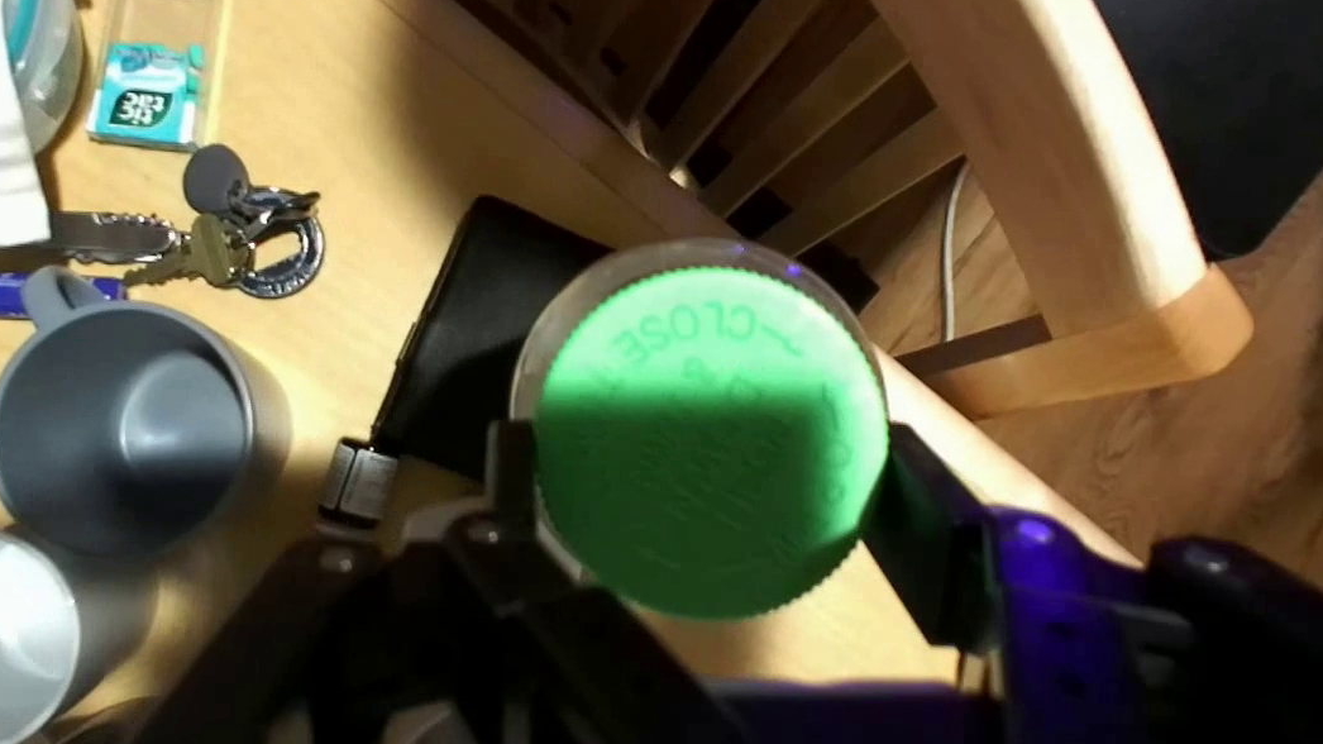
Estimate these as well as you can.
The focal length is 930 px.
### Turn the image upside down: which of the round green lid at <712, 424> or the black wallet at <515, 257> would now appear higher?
the round green lid

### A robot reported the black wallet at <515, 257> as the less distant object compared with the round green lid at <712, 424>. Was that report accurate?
no

